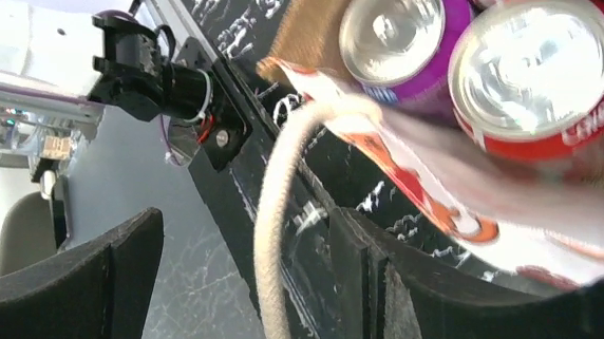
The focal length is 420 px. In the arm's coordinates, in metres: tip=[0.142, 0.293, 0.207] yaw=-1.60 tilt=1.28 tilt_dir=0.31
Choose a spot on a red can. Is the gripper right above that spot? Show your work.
Red can: pixel (532, 70)
Where the gripper would land: (460, 241)
Gap right in the image ≈ 0.081 m
Gap up in the image ≈ 0.051 m
Image right, in the arm's axes = (cos(yaw), sin(yaw)) = (cos(-1.60), sin(-1.60)) = (-0.029, -1.000)
Image up, in the arm's axes = (-sin(yaw), cos(yaw)) = (1.000, -0.029)
Move = gap right × image right + gap up × image up = 0.081 × (-0.029, -1.000) + 0.051 × (1.000, -0.029) = (0.049, -0.082) m
New position = tip + move = (0.142, 0.293) + (0.049, -0.082) = (0.191, 0.211) m
Length of the move = √(0.049² + (-0.082)²) = 0.096 m
Lined up (within 0.02 m)? 0.096 ≥ 0.02, so no
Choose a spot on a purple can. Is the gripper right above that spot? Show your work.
Purple can: pixel (400, 27)
Where the gripper would land: (460, 241)
Gap right in the image ≈ 0.034 m, after correcting for the viewing angle (in raw pixels, the point is left of the landing spot)
Gap up in the image ≈ 0.087 m
Image right, in the arm's axes = (cos(yaw), sin(yaw)) = (cos(-1.60), sin(-1.60)) = (-0.029, -1.000)
Image up, in the arm's axes = (-sin(yaw), cos(yaw)) = (1.000, -0.029)
Move = gap right × image right + gap up × image up = 0.034 × (-0.029, -1.000) + 0.087 × (1.000, -0.029) = (0.086, -0.037) m
New position = tip + move = (0.142, 0.293) + (0.086, -0.037) = (0.228, 0.256) m
Length of the move = √(0.086² + (-0.037)²) = 0.094 m
Lined up (within 0.02 m)? 0.094 ≥ 0.02, so no
